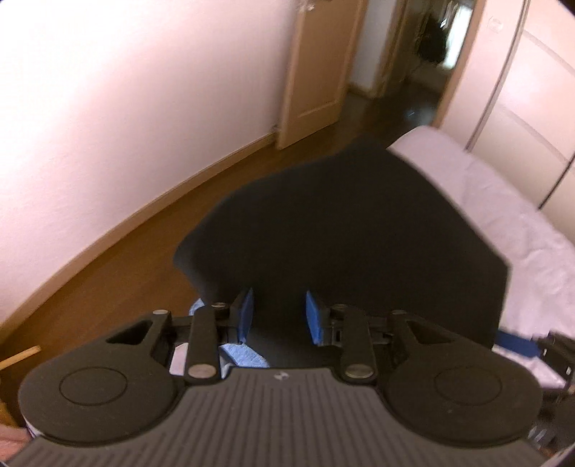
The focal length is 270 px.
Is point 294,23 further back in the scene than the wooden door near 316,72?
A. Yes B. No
B
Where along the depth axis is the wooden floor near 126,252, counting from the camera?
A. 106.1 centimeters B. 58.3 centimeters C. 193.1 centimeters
A
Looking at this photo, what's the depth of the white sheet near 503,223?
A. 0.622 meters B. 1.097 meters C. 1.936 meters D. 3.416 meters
A
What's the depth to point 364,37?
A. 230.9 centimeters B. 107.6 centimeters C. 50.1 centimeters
A
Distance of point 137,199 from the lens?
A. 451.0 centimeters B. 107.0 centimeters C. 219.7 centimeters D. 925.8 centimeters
B
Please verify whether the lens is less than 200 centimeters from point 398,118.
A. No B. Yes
A
